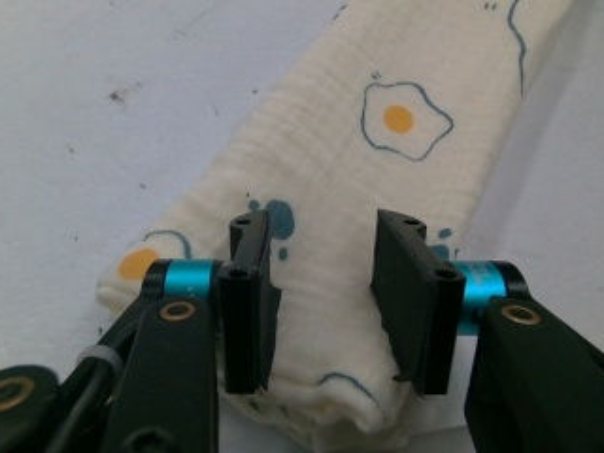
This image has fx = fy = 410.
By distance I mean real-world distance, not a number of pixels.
point x=51, y=272 / point x=555, y=331 distance - 12.7 cm
depth at point x=51, y=272 - 11.9 cm
point x=193, y=146 distance from viewpoint - 14.3 cm
3D distance between point x=153, y=74 and point x=182, y=204 - 8.4 cm
lens-to-point x=387, y=204 distance - 11.6 cm
farther target (point x=555, y=331, point x=182, y=204) - point x=182, y=204
true distance point x=387, y=204 to point x=285, y=23 - 10.5 cm
